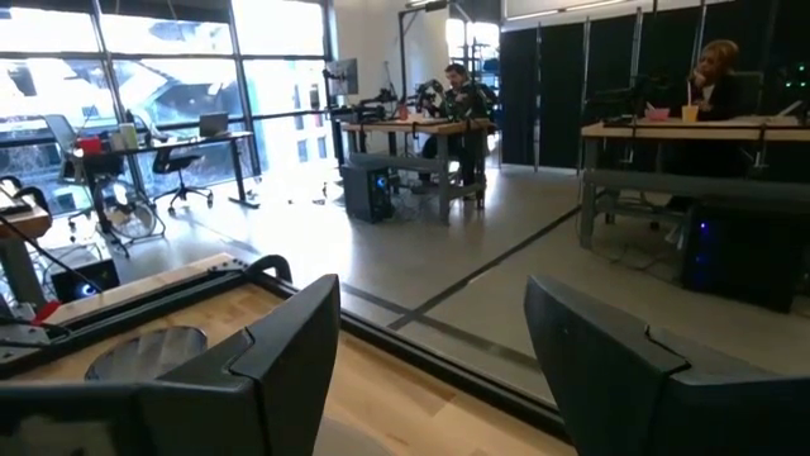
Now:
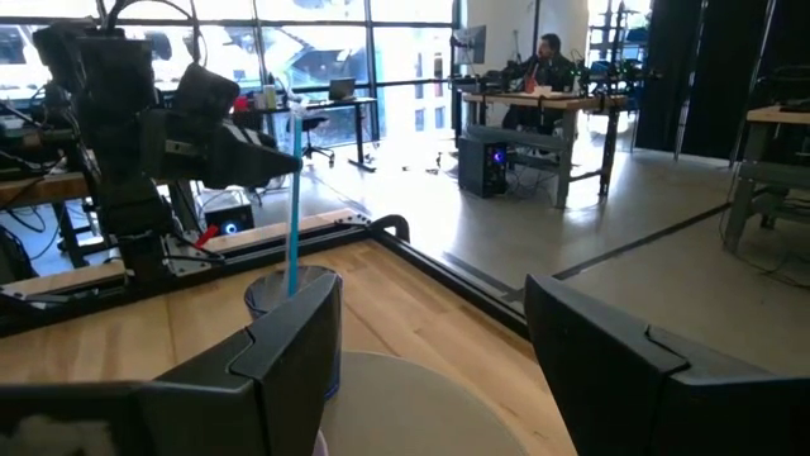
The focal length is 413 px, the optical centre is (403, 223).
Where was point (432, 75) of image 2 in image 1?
[309, 106]
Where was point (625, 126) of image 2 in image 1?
[493, 145]
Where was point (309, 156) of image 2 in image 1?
[183, 197]
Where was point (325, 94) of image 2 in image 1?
[196, 130]
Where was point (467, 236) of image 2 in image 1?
[360, 263]
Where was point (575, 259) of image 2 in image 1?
[463, 271]
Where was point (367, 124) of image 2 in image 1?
[246, 159]
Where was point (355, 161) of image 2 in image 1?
[236, 198]
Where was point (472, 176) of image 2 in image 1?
[359, 203]
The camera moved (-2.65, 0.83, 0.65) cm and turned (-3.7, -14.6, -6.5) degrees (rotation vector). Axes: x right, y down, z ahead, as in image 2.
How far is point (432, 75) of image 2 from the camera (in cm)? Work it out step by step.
Same point in image 1: (309, 106)
Lens distortion: small
Corrected for the turn = (309, 106) rotated by (3.7, 14.6, 6.5) degrees = (430, 75)
Disparity in x = 430 - 432 = -2 px, too small to triangulate
Depth ≈ 527.5 cm
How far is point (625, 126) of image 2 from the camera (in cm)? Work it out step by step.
Same point in image 1: (493, 145)
Lens distortion: small
Corrected for the turn = (493, 145) rotated by (3.7, 14.6, 6.5) degrees = (626, 126)
Disparity in x = 626 - 625 = 1 px, too small to triangulate
Depth ≈ 493.2 cm
